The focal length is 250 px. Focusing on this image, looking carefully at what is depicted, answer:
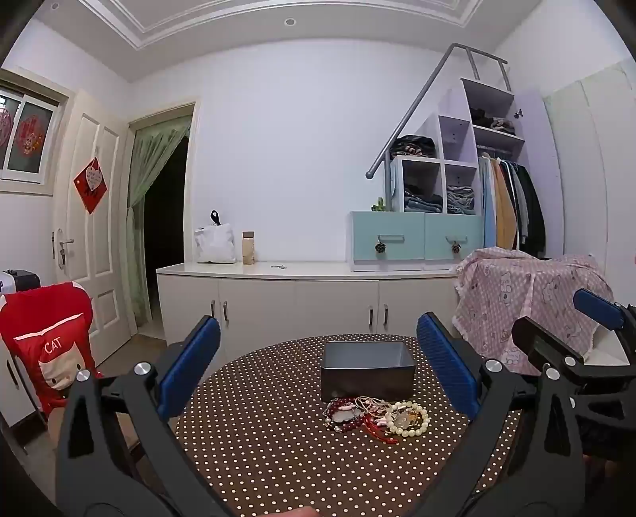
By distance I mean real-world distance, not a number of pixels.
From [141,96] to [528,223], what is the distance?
3153mm

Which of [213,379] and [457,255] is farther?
[457,255]

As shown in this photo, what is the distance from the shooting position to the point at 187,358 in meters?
0.080

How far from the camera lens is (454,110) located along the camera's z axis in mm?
1243

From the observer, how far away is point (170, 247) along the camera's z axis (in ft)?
6.358

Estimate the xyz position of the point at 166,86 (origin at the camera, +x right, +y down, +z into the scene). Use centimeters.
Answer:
(-134.9, -141.3, 151.8)

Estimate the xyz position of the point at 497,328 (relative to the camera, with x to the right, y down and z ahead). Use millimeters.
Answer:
(702, 325, 749)

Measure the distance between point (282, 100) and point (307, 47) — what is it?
0.558 meters

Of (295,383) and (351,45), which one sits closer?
(295,383)

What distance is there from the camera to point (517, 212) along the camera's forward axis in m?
1.030

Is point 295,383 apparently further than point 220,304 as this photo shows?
No

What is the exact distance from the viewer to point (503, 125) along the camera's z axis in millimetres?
1131

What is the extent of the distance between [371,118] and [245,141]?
2.835 feet

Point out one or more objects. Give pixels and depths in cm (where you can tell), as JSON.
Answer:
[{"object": "round polka-dot table", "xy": [278, 457]}, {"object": "white cabinet", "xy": [298, 302], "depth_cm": 107.2}, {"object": "cream bead bracelet", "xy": [411, 418]}, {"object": "red chair cover", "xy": [52, 346]}, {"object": "pink patterned cloth", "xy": [524, 302], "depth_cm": 61.8}]

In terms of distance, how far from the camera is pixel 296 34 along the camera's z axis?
146.2 cm

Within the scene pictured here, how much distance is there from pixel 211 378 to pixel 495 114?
2119 millimetres

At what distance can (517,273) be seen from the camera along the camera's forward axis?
2.263ft

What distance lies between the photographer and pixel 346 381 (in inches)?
12.40
